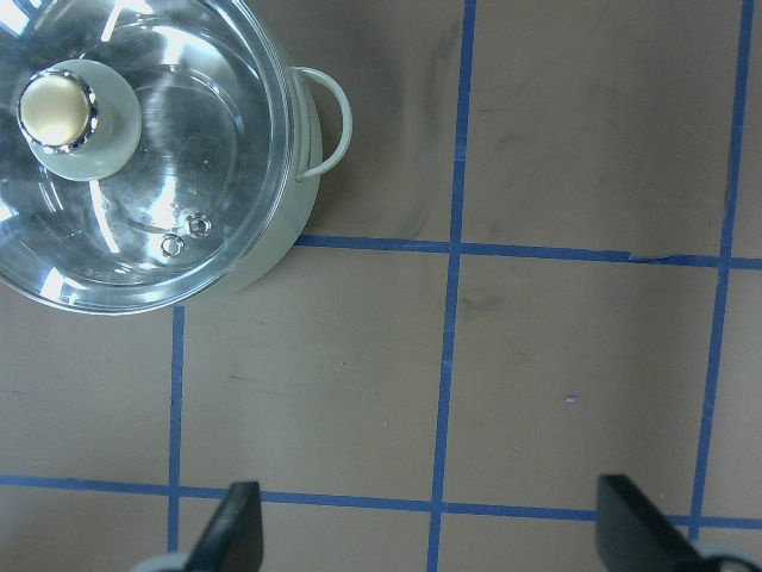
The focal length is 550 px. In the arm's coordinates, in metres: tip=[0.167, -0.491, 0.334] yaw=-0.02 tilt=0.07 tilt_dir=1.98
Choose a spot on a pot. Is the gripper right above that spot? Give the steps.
Pot: pixel (162, 166)
Spot straight below the gripper: (409, 338)
Offset right in the picture ≈ -0.165 m
Offset up in the picture ≈ 0.136 m
Picture right, in the arm's axes = (cos(yaw), sin(yaw)) = (cos(-0.02), sin(-0.02)) = (1.000, -0.020)
Picture up, in the arm's axes = (-sin(yaw), cos(yaw)) = (0.020, 1.000)
Move = offset right × picture right + offset up × picture up = -0.165 × (1.000, -0.020) + 0.136 × (0.020, 1.000) = (-0.162, 0.139) m
Goal = tip + move = (0.167, -0.491) + (-0.162, 0.139) = (0.005, -0.352) m
Distance to move = √((-0.162)² + 0.139²) = 0.213 m
Lined up (within 0.02 m)? 0.213 ≥ 0.02, so no
